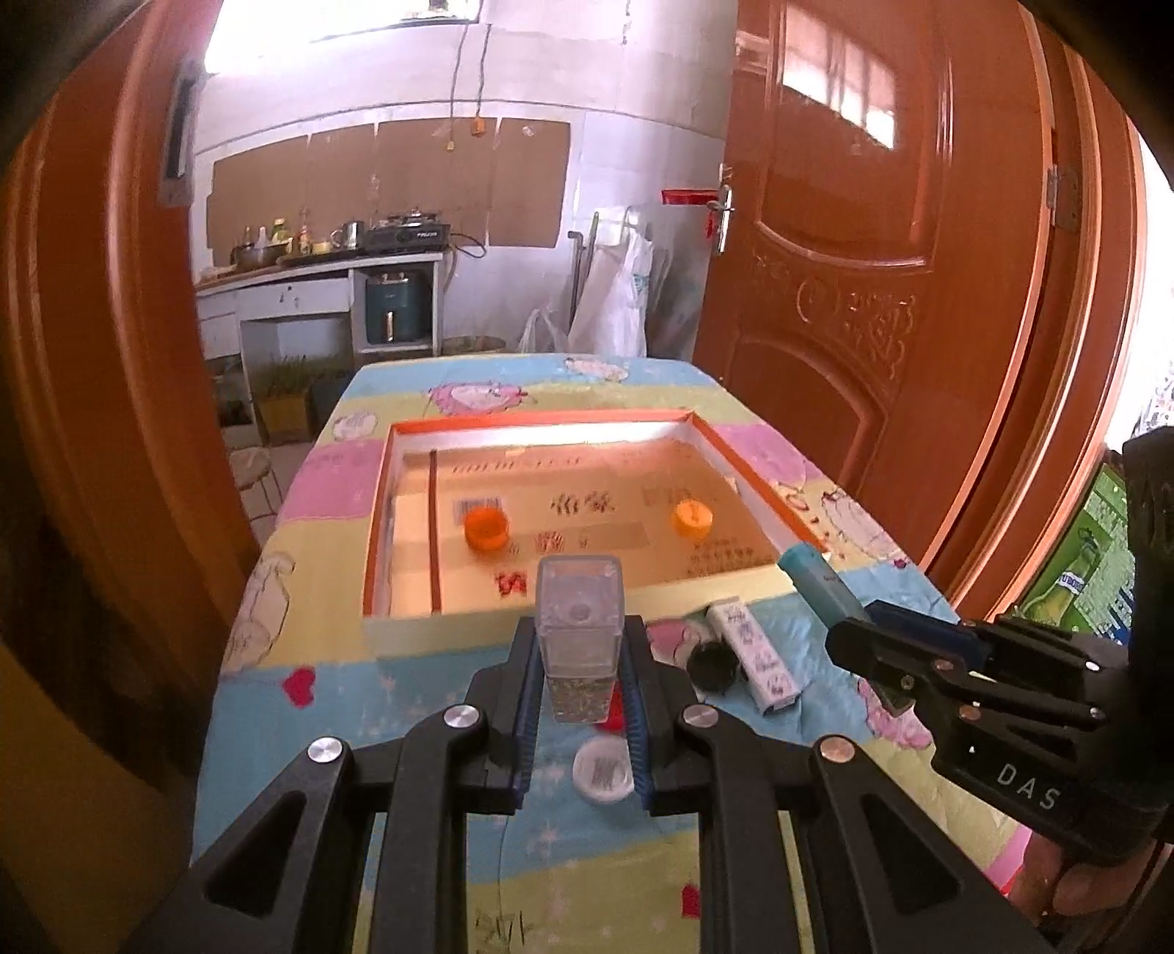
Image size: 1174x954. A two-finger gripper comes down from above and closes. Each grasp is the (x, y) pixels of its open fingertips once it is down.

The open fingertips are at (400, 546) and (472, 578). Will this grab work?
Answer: No

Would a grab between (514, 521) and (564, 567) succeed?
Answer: No

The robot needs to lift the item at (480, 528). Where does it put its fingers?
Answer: [[448, 536], [525, 534]]

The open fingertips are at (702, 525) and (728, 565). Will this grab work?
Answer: No

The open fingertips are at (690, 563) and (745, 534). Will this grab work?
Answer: No

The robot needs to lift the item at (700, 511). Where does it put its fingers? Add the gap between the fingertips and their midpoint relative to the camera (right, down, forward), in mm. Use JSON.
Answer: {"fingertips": [[660, 524], [719, 525]], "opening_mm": 49, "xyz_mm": [82, 9, 334]}

